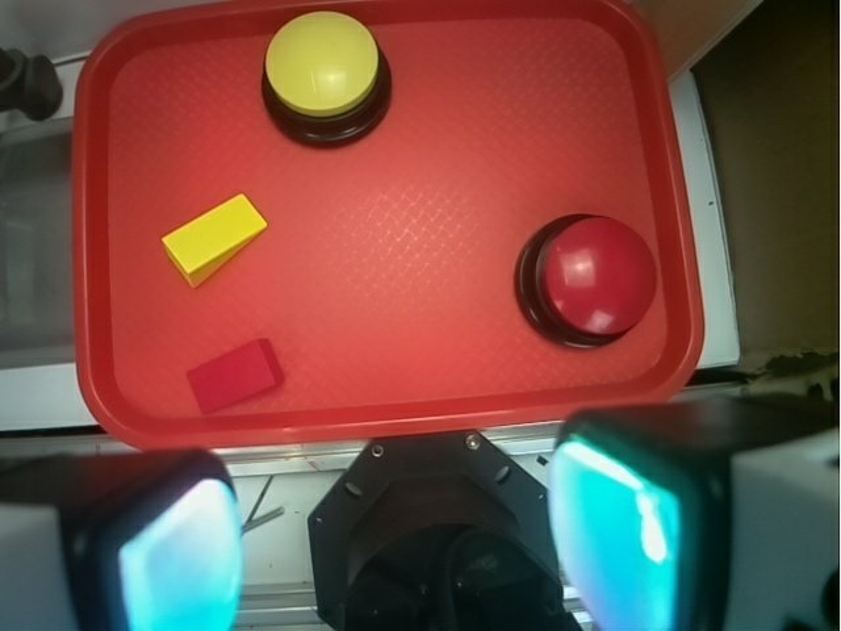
**Question:** The yellow cube at (205, 242) width? [mm]
**Answer:** about 32 mm

**Question:** The red block at (246, 371) width? [mm]
**Answer:** about 30 mm

**Question:** The red button at (599, 272) width? [mm]
**Answer:** about 68 mm

**Question:** What does the yellow cube at (205, 242) measure lengthwise? [mm]
**Answer:** about 59 mm

**Question:** How far is it from the yellow cube at (205, 242) over to the yellow button at (322, 59)? [mm]
**Answer:** about 129 mm

**Question:** What is the direct line distance between the red block at (246, 371) and the red button at (599, 272)? [mm]
**Answer:** about 216 mm

